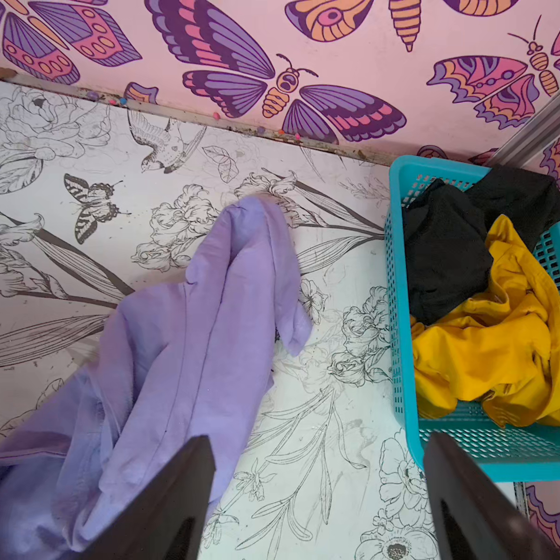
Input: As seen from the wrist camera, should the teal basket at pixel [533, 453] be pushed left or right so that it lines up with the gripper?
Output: Left
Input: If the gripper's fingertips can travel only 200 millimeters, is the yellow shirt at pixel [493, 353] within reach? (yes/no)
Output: No
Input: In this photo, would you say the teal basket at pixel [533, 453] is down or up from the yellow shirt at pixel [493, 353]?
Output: Down
